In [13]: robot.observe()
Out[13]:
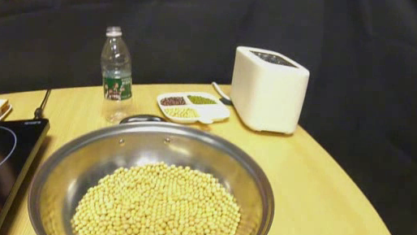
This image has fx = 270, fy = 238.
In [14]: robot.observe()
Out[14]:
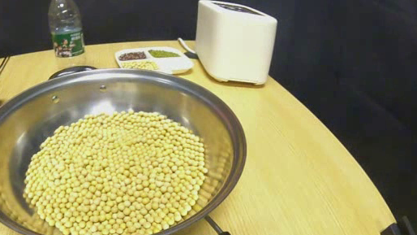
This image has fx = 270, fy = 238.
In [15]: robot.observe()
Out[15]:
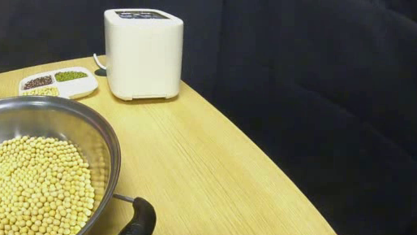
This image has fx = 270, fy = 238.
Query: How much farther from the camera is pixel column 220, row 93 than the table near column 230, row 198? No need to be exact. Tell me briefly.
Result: Around 65 centimeters, I think.
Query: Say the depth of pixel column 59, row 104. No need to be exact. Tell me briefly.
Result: Maybe 26 centimeters.
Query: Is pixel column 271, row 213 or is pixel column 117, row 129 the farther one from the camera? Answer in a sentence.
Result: Pixel column 117, row 129 is deeper.
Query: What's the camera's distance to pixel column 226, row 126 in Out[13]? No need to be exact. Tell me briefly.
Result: Roughly 55 centimeters.
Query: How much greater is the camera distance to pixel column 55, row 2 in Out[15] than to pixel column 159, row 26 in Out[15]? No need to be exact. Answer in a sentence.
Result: It's 21 centimeters deeper.
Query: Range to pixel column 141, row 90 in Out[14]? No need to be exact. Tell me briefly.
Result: Around 31 centimeters.
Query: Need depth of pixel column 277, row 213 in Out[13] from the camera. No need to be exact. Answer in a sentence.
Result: That's 32 centimeters.
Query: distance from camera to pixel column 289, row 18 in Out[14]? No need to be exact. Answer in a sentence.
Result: I'd say 85 centimeters.
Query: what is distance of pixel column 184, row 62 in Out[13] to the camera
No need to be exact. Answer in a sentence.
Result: I'd estimate 85 centimeters.
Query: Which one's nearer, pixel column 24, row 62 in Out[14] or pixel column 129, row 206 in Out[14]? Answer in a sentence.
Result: Pixel column 129, row 206 in Out[14] is closest.
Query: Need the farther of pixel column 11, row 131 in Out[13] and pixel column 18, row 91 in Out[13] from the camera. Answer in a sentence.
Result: Pixel column 18, row 91 in Out[13] is the farther one.
